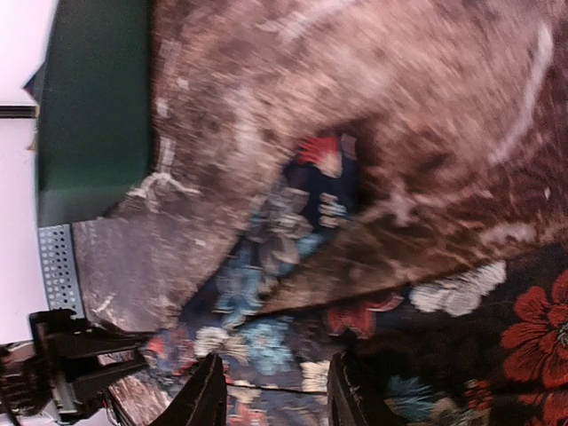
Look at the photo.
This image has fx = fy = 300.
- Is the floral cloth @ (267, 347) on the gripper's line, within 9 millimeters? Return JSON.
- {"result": false}
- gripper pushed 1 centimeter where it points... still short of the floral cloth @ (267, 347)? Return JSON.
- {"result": true}
